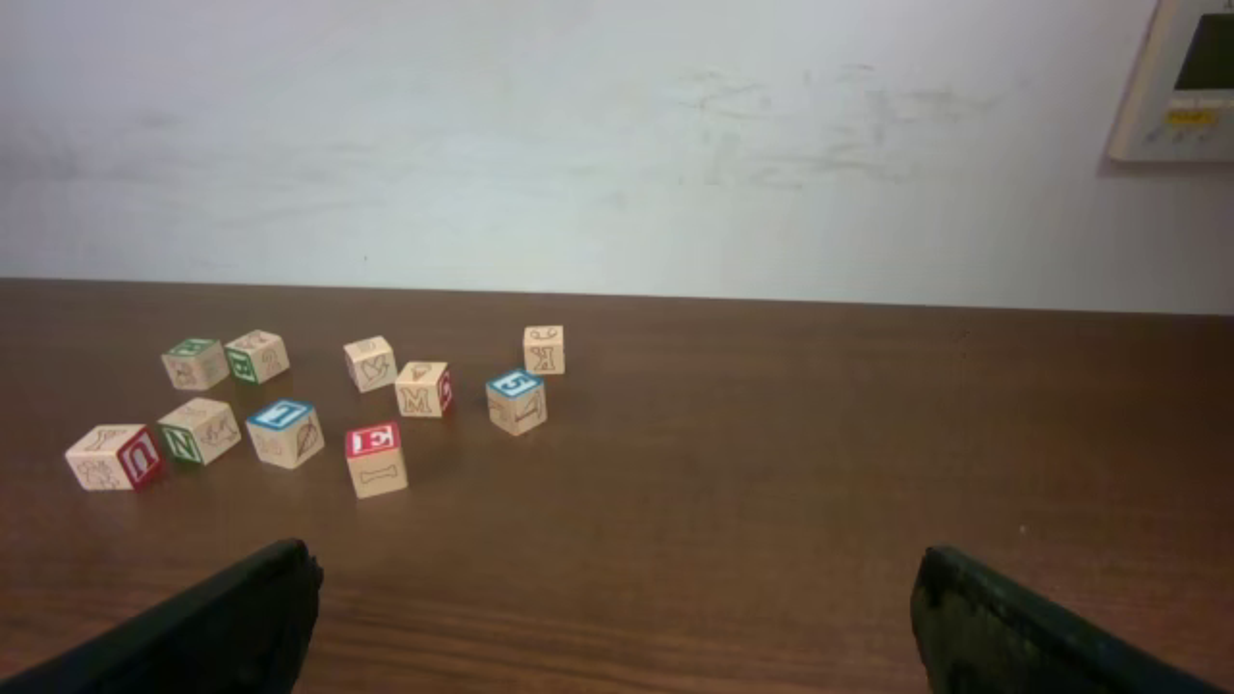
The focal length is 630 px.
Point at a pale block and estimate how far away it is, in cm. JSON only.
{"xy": [284, 427], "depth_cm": 39.1}
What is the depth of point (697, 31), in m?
0.520
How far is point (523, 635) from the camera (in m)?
0.289
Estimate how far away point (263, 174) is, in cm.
62.5
